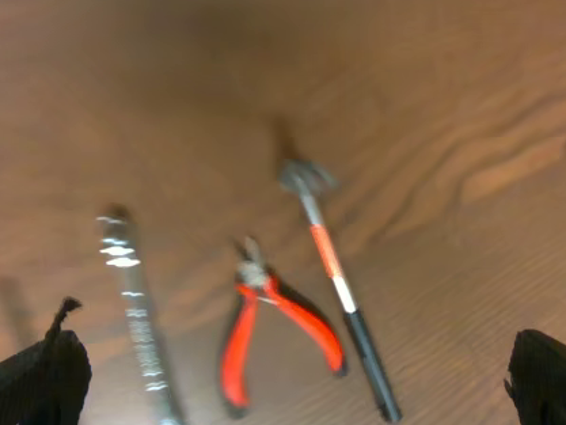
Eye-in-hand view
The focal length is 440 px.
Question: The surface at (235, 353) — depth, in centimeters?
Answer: It's 28.7 cm away.

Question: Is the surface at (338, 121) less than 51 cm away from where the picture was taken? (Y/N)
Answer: Y

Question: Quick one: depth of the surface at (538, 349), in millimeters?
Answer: It's about 84 mm away.

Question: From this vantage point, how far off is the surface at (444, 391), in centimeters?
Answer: 30.6 cm or so.

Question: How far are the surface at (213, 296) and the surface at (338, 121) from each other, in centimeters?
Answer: Just about 14.8 cm.

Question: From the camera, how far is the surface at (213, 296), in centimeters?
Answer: That's 28.8 cm.

